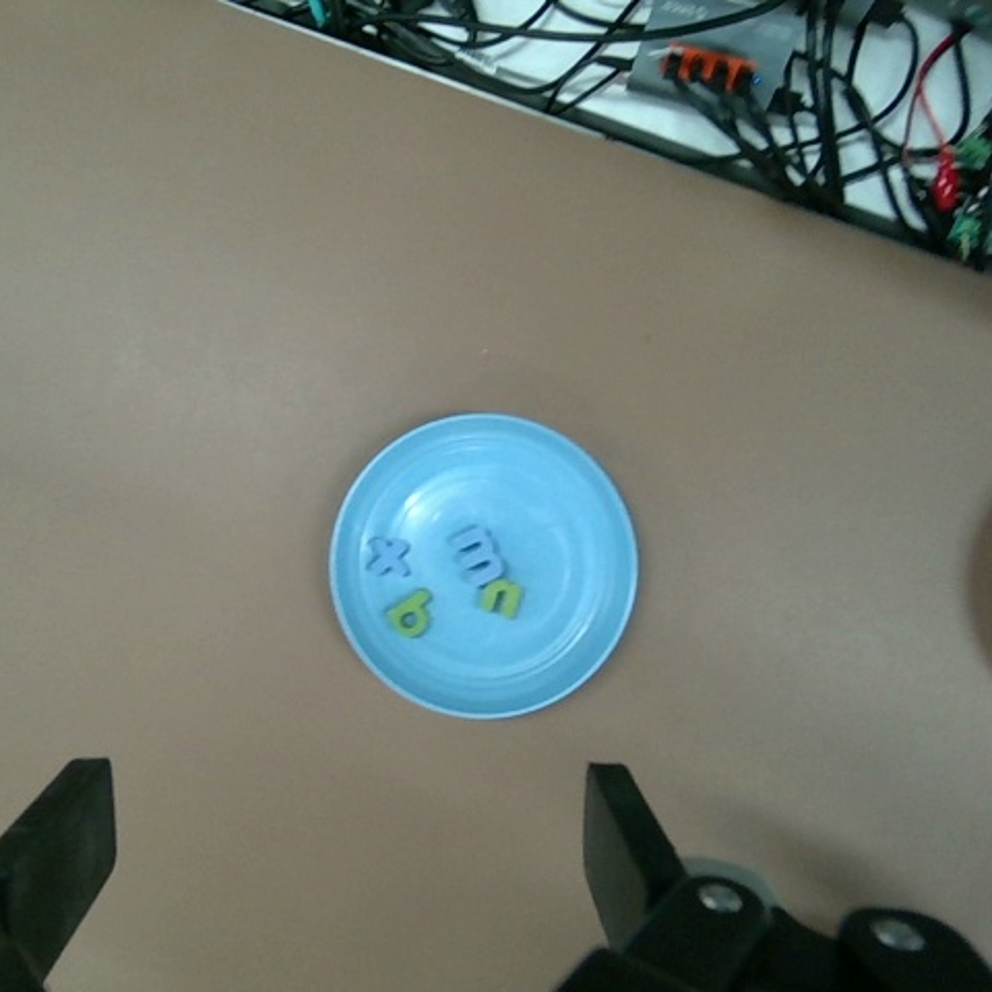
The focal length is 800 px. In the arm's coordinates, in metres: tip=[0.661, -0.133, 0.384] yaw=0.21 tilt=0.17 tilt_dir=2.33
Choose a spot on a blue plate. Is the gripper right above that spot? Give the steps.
Blue plate: pixel (484, 565)
Going straight down, the gripper lands at: (437, 629)
Gap right in the picture ≈ 0.033 m
Gap up in the picture ≈ 0.042 m
Picture right, in the arm's axes = (cos(yaw), sin(yaw)) = (cos(0.21), sin(0.21)) = (0.978, 0.208)
Picture up, in the arm's axes = (-sin(yaw), cos(yaw)) = (-0.208, 0.978)
Move = gap right × picture right + gap up × picture up = 0.033 × (0.978, 0.208) + 0.042 × (-0.208, 0.978) = (0.024, 0.048) m
New position = tip + move = (0.661, -0.133) + (0.024, 0.048) = (0.685, -0.085) m
Length of the move = √(0.024² + 0.048²) = 0.054 m
Lined up (within 0.02 m)? 0.054 ≥ 0.02, so no
